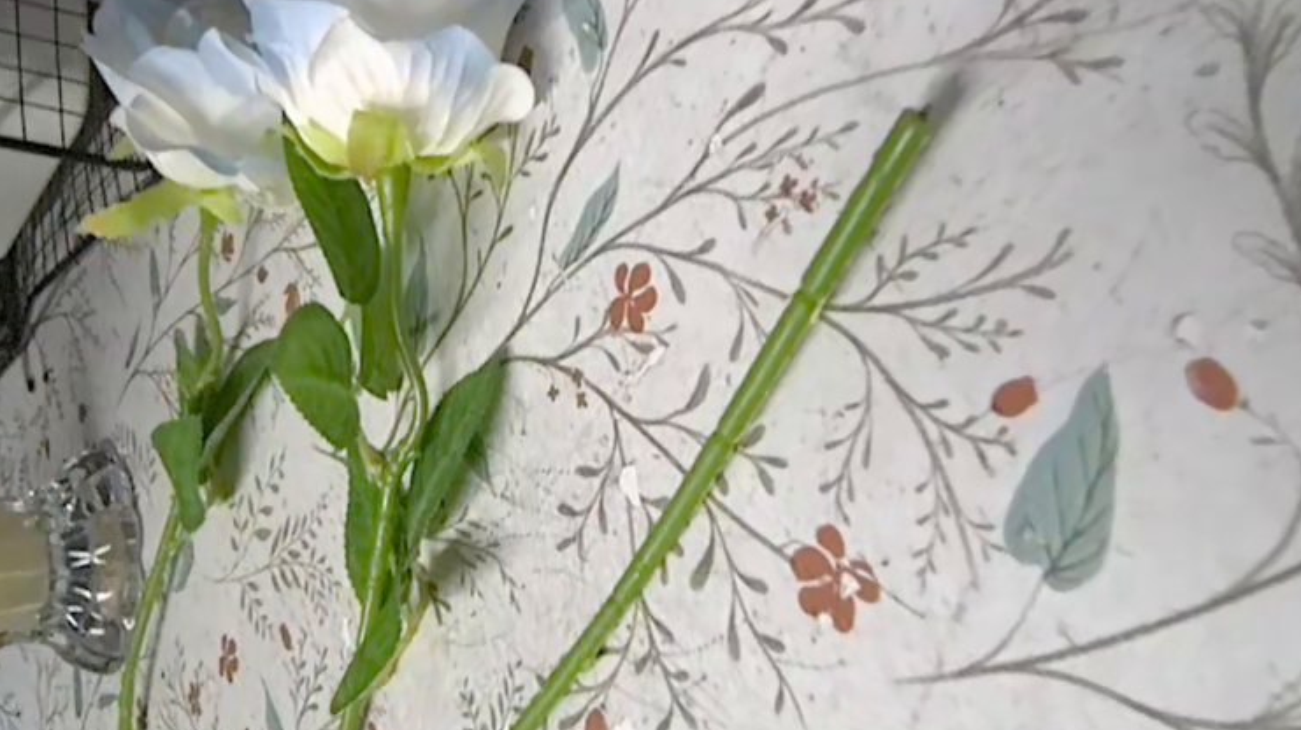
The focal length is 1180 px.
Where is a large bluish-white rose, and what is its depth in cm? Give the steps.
Location: (387, 16)
Opposite edges: (270, 90), (518, 10)
Size in pixels = sqrt((518 - 270)**2 + (90 - 10)**2) = 261 px
Real size ~ 6.2 cm
Distance from the camera = focal length * real size / size in pixels = 1180 * 6.2 / 261 = 28.0 cm
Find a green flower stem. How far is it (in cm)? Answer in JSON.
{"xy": [913, 125], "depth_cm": 20.4}
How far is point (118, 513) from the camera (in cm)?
50.8
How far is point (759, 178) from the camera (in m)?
0.236
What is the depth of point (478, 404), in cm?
30.3
